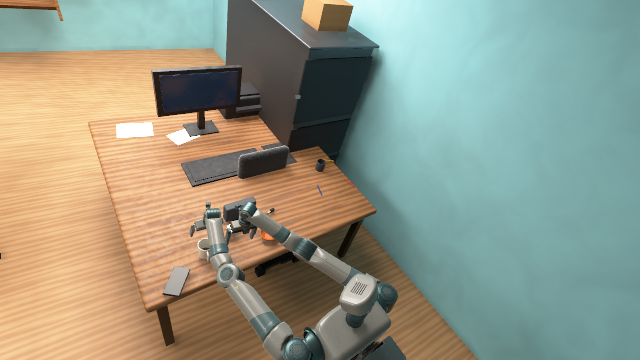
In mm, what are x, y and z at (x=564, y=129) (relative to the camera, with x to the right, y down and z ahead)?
(1384, -286, 1761)

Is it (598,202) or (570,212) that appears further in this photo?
(570,212)

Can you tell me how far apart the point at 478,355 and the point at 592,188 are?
1706mm

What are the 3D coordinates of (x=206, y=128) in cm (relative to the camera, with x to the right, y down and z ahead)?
(-101.8, -46.2, 279.2)

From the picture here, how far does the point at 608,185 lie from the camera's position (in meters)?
1.668

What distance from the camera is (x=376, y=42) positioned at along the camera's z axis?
2.667 meters

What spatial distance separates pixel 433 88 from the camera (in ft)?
7.700

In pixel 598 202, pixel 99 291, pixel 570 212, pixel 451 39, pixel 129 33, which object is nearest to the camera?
pixel 598 202

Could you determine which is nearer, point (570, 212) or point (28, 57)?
point (570, 212)

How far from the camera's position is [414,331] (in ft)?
8.818

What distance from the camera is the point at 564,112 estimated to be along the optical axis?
1742 millimetres

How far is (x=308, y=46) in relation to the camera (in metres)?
2.182

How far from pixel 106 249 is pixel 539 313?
330.9 centimetres

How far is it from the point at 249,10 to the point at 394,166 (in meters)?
1.909

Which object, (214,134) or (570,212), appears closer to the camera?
(570,212)

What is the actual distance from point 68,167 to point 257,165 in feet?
6.763

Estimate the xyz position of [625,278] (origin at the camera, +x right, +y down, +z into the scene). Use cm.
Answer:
(167.8, 54.1, 170.9)

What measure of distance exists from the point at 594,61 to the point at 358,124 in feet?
5.978

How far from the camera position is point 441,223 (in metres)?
2.596

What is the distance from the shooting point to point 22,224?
2.547 meters

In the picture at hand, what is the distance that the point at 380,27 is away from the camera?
2595mm

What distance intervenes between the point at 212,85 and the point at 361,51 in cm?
123.9

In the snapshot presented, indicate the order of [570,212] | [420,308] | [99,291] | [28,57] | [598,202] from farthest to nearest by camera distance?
[28,57] → [420,308] → [99,291] → [570,212] → [598,202]
